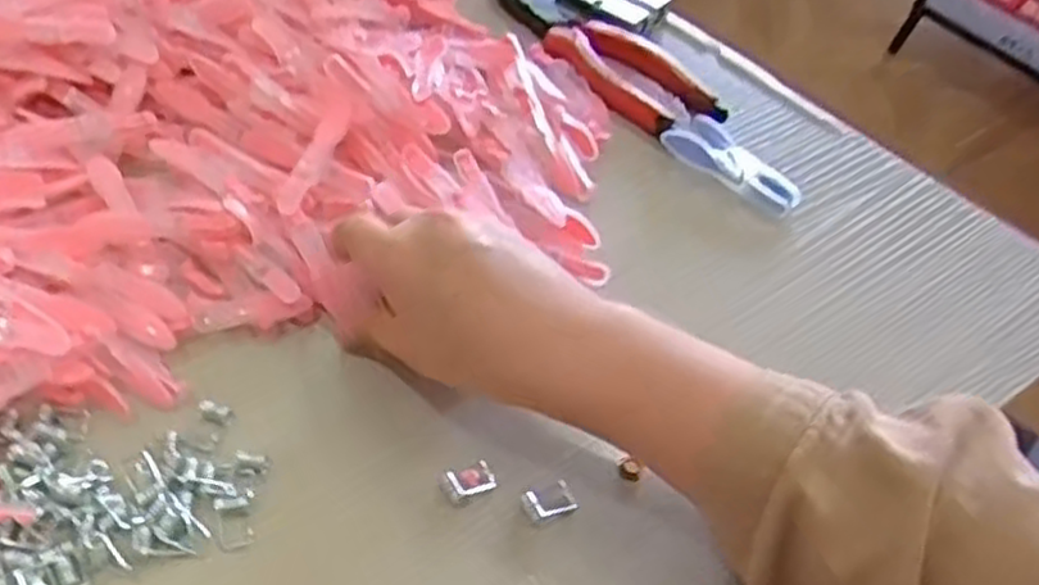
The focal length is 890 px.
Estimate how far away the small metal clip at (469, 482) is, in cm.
38.0
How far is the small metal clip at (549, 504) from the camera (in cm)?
37.4
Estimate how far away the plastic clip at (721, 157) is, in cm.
49.6
